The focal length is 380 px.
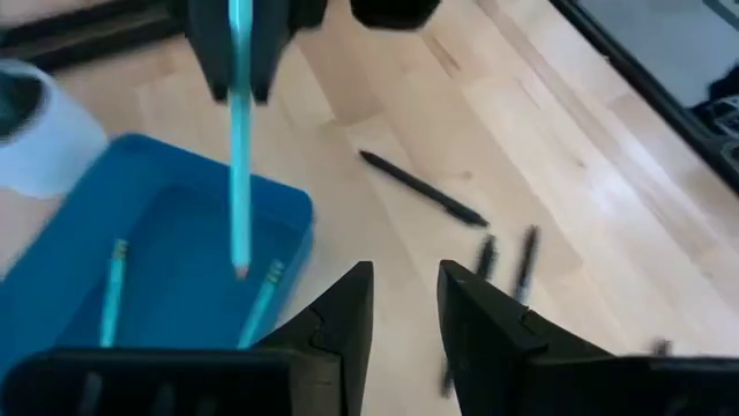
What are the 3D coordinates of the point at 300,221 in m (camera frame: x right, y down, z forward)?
(-0.063, 0.008, 0.329)

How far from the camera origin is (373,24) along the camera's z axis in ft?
0.655

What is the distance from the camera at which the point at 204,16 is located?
116 millimetres

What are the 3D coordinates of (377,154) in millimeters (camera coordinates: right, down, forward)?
(4, -59, 386)

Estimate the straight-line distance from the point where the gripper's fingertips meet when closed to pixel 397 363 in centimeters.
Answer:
22.1

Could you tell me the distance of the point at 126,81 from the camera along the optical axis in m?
0.421

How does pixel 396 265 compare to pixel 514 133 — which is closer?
pixel 396 265

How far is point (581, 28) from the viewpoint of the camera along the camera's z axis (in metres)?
0.470

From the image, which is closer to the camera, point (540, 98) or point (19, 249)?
point (19, 249)

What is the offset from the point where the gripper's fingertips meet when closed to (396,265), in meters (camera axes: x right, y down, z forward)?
(0.011, 0.029, 0.229)

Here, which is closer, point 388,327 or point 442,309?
point 442,309

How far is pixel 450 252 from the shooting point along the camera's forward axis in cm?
34.4

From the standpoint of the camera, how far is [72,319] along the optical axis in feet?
1.027

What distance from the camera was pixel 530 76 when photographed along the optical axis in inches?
17.10

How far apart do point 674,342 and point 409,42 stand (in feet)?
1.331

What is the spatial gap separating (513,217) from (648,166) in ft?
0.535

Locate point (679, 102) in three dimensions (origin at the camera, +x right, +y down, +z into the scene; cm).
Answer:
(34.5, -12.3, 41.6)

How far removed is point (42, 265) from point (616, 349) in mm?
461

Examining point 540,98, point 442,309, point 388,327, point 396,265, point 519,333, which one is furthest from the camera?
point 540,98

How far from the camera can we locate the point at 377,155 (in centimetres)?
38.4

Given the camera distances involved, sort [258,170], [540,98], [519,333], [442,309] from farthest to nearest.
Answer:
1. [540,98]
2. [258,170]
3. [442,309]
4. [519,333]

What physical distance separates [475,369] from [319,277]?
26.7 centimetres

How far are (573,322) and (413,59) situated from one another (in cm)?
32.6

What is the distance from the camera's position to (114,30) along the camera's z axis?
0.433 m

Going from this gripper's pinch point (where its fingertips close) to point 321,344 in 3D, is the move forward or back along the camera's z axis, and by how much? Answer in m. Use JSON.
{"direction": "back", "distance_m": 0.051}

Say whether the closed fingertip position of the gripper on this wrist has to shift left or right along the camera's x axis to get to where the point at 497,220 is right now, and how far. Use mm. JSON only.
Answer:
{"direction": "right", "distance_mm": 109}

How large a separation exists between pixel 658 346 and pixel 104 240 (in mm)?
485
